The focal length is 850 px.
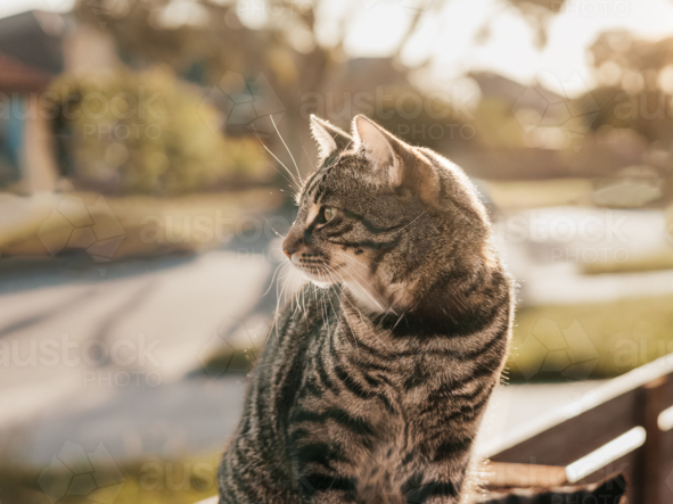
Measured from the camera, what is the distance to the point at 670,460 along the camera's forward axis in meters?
3.21

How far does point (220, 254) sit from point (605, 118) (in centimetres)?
770

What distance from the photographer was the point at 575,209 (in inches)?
711

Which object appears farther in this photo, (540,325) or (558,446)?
(540,325)

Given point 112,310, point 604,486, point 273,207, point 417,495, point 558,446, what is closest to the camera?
point 417,495

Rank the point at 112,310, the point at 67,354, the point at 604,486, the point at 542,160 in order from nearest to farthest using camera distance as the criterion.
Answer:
1. the point at 604,486
2. the point at 67,354
3. the point at 112,310
4. the point at 542,160

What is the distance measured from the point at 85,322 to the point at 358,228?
9.58m

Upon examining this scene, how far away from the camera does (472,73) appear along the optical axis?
9.83 metres

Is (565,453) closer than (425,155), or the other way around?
(425,155)

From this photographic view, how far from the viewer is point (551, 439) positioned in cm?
281

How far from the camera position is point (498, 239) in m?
2.21

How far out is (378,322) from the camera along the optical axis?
6.26ft

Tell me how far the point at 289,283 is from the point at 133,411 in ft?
17.4

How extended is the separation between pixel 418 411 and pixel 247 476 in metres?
0.51

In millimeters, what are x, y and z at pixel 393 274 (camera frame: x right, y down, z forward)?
(130, 53, 1947)

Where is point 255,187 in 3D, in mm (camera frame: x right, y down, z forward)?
(-2660, -2125, 28007)

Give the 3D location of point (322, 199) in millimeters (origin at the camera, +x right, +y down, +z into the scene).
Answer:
(-33, -127, 2073)

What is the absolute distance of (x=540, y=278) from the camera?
1381 centimetres

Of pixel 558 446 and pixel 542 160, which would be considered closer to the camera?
pixel 558 446

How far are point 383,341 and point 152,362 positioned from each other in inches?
298

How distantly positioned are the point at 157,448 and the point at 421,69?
29.0ft

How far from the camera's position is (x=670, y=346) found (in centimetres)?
786

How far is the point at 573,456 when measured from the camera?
2926 mm
